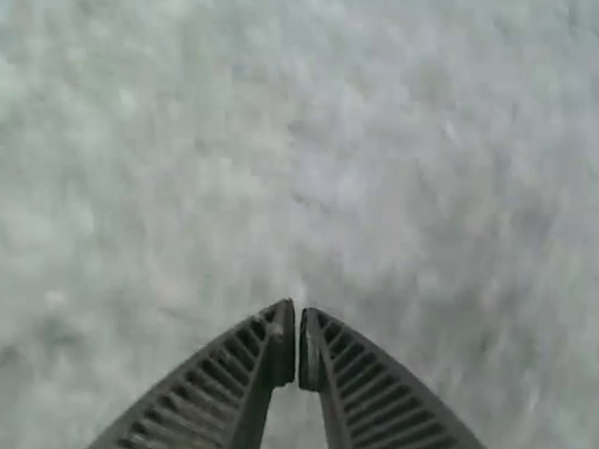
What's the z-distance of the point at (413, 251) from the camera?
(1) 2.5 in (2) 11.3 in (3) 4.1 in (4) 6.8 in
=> 4
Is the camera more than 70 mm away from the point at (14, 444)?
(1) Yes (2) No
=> 1
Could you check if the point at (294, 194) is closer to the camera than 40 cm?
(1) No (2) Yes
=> 2
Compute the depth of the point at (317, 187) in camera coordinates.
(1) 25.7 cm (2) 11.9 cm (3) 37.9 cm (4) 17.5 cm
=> 4
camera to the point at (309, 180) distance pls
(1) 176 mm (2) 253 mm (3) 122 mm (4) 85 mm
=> 1
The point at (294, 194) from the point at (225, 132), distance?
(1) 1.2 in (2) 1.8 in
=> 1
